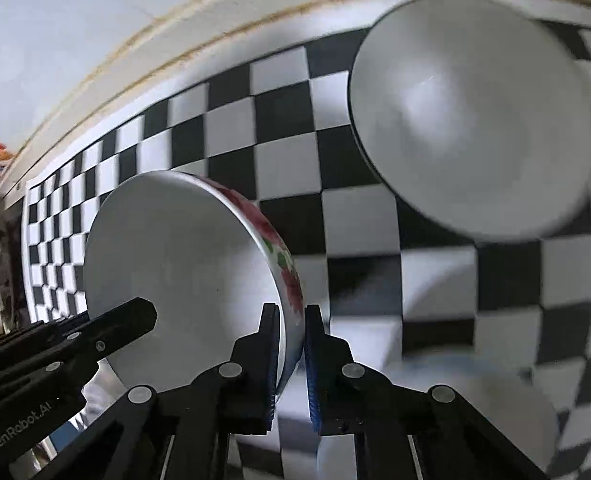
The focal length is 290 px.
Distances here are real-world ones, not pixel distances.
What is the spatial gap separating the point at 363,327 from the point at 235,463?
0.19 meters

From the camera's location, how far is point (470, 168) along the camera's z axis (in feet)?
0.47

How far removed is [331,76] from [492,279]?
0.16 meters

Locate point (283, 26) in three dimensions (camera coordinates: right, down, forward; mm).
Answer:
(-9, -166, 185)

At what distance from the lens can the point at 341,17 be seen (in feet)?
0.55

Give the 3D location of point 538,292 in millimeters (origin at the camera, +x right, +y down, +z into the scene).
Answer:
(143, 31, 126)

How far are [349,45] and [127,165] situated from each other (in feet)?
0.77

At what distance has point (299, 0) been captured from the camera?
6.87 inches

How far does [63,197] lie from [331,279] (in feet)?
1.33

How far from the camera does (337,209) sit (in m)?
0.17

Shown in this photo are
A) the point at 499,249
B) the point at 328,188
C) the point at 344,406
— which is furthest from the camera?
the point at 328,188

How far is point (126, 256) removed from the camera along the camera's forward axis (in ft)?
0.46

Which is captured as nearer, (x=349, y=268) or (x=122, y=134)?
(x=349, y=268)

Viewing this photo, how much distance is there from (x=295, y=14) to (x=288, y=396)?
291mm

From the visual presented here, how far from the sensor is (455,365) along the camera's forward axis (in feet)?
0.48

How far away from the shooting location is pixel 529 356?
126 mm

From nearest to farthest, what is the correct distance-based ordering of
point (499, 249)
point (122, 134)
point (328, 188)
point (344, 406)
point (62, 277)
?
point (344, 406) → point (499, 249) → point (328, 188) → point (122, 134) → point (62, 277)

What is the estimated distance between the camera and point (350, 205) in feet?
0.56

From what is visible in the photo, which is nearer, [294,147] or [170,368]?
[170,368]

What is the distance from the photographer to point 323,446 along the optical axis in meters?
0.18

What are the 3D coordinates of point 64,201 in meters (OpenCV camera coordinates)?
(-0.337, -0.055, 0.328)

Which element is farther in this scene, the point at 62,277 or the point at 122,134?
the point at 62,277

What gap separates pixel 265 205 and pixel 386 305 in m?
0.10
